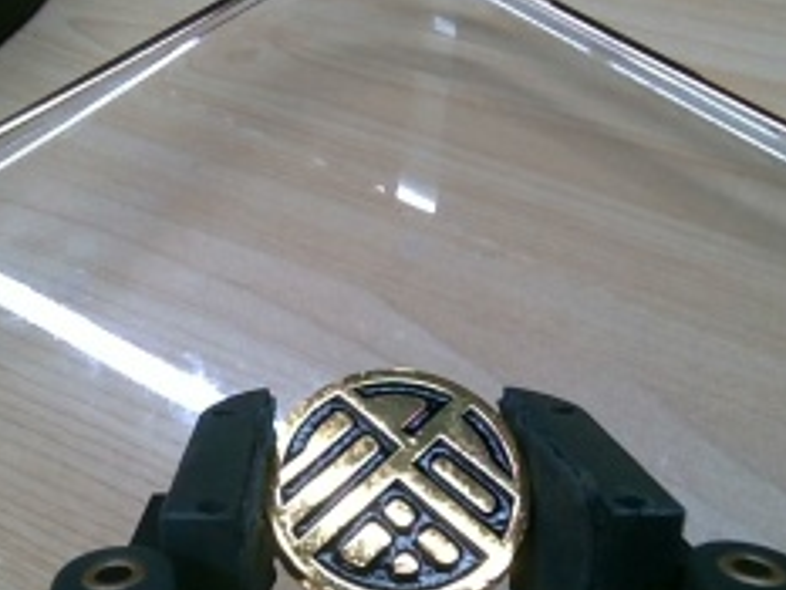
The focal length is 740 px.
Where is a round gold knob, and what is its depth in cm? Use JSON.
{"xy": [399, 500], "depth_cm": 8.5}
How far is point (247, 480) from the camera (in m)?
0.079
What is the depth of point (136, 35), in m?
0.221
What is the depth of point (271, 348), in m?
0.161
